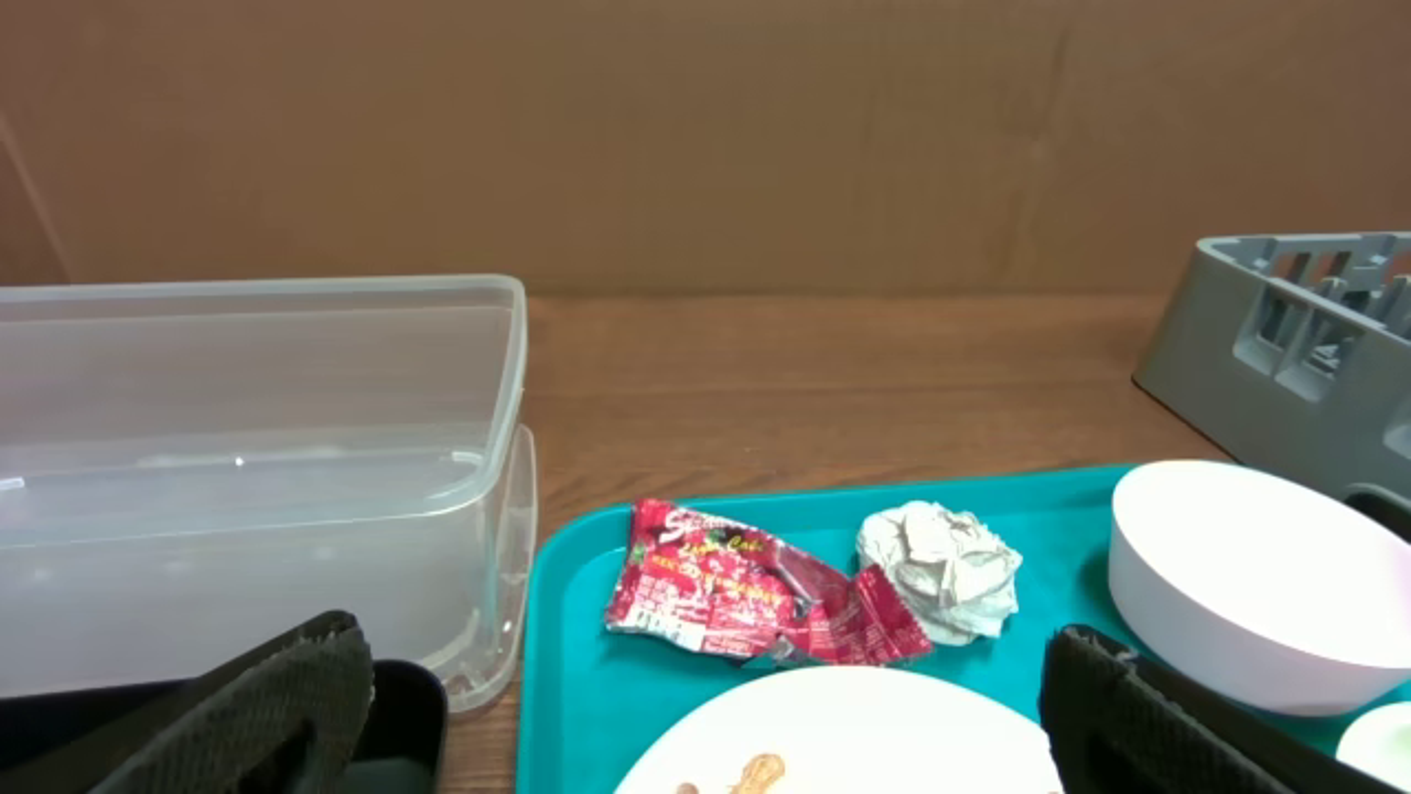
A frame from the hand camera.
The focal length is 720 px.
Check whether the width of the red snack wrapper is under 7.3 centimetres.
Yes
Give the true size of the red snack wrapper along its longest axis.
12.5 centimetres
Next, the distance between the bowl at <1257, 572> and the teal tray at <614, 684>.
26.0 centimetres
